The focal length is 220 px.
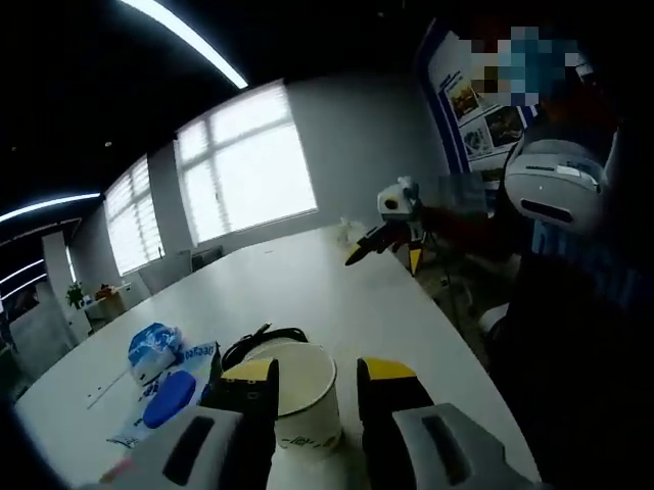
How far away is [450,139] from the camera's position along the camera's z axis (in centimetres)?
167.6

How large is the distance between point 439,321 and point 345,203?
2111mm

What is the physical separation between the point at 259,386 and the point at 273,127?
2.67 m

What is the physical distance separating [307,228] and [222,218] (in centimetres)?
111.2

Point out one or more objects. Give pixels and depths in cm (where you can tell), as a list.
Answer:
- dark-blue oval lid (169, 398): 17.4 cm
- white paper cup (298, 393)
- coiled black cable (261, 339)
- crumpled blue-and-white bag (153, 347): 24.2 cm
- white oval table (337, 296): 42.3 cm

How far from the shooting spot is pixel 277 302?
464 millimetres

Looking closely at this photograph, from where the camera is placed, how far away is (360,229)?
1185mm

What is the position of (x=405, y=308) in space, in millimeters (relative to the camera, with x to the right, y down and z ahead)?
(127, 76, 312)

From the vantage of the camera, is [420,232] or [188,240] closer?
[420,232]

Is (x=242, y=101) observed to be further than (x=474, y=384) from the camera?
Yes

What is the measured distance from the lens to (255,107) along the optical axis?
2.09 m

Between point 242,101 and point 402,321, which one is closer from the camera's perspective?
point 402,321

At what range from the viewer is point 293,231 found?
2395 mm

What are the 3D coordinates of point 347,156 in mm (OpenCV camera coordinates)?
(267, -1092, 2112)

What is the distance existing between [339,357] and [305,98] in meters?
2.65

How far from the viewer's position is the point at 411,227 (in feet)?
1.26

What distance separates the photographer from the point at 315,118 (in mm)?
2042

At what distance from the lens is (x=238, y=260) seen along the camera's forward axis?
121.5cm
